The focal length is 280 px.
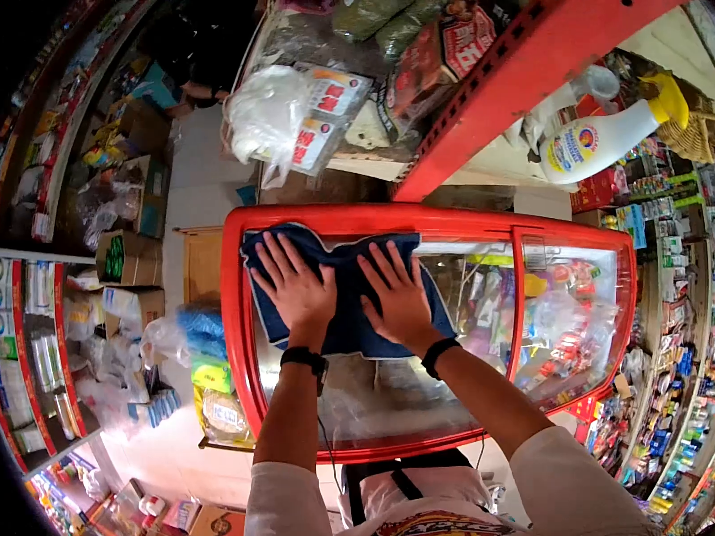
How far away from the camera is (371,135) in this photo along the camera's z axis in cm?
34.7

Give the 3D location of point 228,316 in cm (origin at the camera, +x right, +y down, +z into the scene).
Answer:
(-24.0, 8.8, 46.4)

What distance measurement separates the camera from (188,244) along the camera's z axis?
0.724 metres

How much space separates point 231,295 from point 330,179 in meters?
0.395

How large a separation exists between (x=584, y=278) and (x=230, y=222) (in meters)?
1.040

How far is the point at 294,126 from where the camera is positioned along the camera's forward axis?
0.274m

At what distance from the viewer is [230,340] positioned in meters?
0.470

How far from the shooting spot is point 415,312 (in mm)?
474

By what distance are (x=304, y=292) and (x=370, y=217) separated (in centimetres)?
19.3

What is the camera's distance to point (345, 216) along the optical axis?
0.538m

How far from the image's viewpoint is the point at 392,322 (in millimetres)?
468

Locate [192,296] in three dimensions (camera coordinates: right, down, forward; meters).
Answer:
(-0.512, 0.083, 0.733)

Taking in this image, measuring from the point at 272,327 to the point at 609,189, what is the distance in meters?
2.080

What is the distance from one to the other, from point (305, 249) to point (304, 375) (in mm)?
219

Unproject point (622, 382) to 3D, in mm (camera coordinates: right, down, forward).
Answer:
(1844, 816, 1106)

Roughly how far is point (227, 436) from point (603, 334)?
1302mm

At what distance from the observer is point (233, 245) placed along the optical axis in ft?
1.545

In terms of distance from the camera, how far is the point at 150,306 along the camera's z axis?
3.874ft
